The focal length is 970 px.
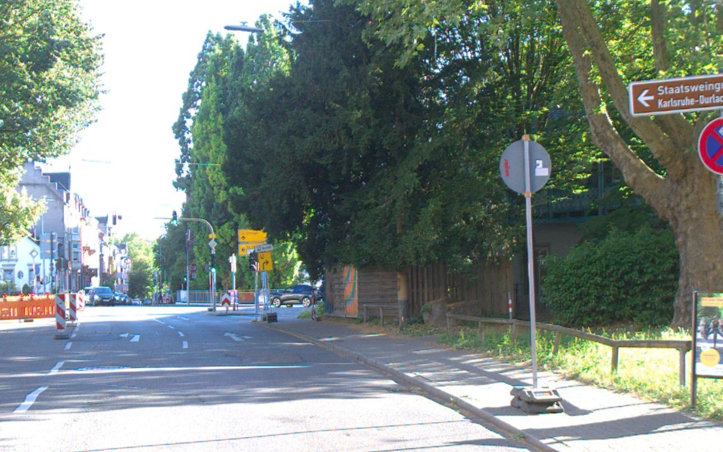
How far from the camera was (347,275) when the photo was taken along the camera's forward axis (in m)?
34.0

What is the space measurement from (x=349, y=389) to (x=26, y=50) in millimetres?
19185

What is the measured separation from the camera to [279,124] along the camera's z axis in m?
30.6

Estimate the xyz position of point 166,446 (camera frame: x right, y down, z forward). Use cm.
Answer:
(-184, 198, 897)

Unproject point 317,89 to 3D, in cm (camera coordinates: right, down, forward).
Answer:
(-132, -383, 2869)

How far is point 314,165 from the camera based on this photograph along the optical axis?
31718 millimetres

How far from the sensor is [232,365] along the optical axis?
17.6 meters

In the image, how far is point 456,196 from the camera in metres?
27.6

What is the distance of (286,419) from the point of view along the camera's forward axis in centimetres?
1060

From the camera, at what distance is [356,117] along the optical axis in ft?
88.8

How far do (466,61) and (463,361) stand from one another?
607 inches

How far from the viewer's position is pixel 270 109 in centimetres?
3088

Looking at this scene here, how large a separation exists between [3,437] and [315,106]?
72.3 ft

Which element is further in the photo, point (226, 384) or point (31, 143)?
point (31, 143)

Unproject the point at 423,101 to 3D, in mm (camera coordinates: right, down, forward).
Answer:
(1838, -3555, 29527)

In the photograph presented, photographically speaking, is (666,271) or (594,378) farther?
(666,271)

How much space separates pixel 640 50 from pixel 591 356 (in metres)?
16.0

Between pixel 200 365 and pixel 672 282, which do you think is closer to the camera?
pixel 200 365

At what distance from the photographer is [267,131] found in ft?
107

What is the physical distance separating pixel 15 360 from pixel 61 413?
9429 mm

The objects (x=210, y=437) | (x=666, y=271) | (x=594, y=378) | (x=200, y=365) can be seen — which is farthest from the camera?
(x=666, y=271)

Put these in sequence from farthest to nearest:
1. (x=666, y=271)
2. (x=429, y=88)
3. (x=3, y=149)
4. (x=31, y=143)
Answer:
(x=3, y=149)
(x=31, y=143)
(x=429, y=88)
(x=666, y=271)

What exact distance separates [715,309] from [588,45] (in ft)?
20.6
